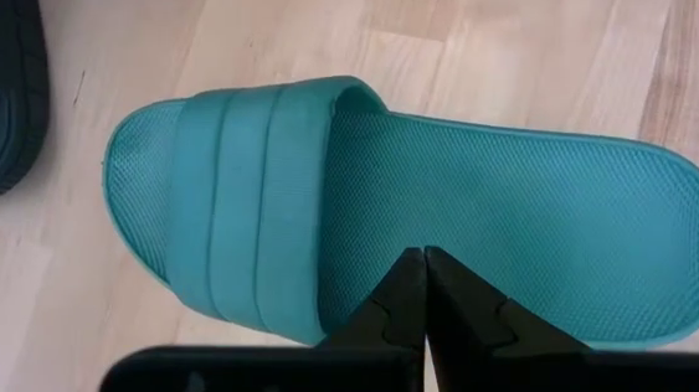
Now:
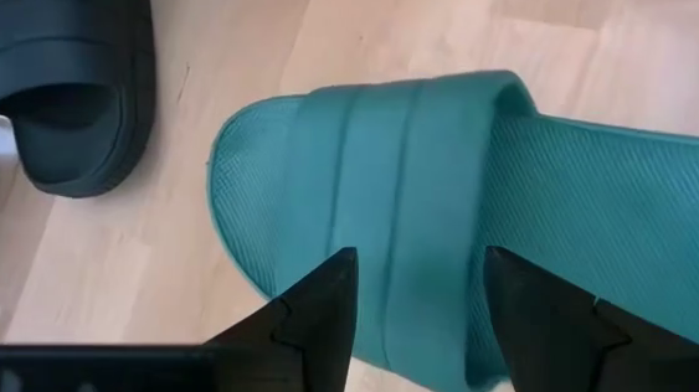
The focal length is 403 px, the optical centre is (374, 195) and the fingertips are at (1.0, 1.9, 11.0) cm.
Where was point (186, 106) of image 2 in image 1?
[83, 109]
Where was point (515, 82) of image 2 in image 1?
[359, 86]
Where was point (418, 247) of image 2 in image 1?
[278, 230]
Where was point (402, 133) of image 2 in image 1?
[266, 132]
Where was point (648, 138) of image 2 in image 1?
[470, 129]
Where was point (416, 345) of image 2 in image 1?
[281, 309]
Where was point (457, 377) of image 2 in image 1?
[314, 331]
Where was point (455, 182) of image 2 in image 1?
[305, 172]
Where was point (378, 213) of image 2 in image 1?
[248, 202]
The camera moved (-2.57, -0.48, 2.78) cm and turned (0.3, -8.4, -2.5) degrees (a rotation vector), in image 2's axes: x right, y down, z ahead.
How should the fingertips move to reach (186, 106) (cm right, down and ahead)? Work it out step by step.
Match in image 1: (83, 109)
Lens distortion: small, but the shift is too small to rely on once the turn is undone
Estimated depth ≈ 23.4 cm
Right of the camera = (x - centre x) * depth / focal length = (186 - 374) * 23.4 / 403 = -10.9 cm
Down from the camera = (y - centre y) * depth / focal length = (106 - 195) * 23.4 / 403 = -5.2 cm
From the fingertips = (right, down, depth) - fingertips = (-10.9, -5.2, 23.4) - (1.0, 1.9, 11.0) = (-11.9, -7.1, 12.4) cm
Between the fingers? no
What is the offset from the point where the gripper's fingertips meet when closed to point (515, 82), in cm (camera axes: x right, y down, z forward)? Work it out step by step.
Match in image 1: (359, 86)
Lens distortion: small
Without the rotation = (359, 86) rotated by (-0.3, 8.4, 2.5) degrees = (423, 88)
Disparity in x = 423 - 515 = -92 px
Pixels from centre = 423 - 374 = 49 px
Depth = (focal length * move right - pixels from centre * move ahead) / disparity = (403 * (-2.57) - 49 * 2.78) / (-92) = (-1035.71 - 136.22) / (-92) = -1171.93 / (-92) = 12.7 cm
Right of the camera = (x - centre x) * depth / focal length = (515 - 374) * 12.7 / 403 = 4.4 cm
Down from the camera = (y - centre y) * depth / focal length = (82 - 195) * 12.7 / 403 = -3.6 cm
From the fingertips = (right, down, depth) - fingertips = (4.4, -3.6, 12.7) - (1.0, 1.9, 11.0) = (3.4, -5.5, 1.7) cm
Between the fingers? no
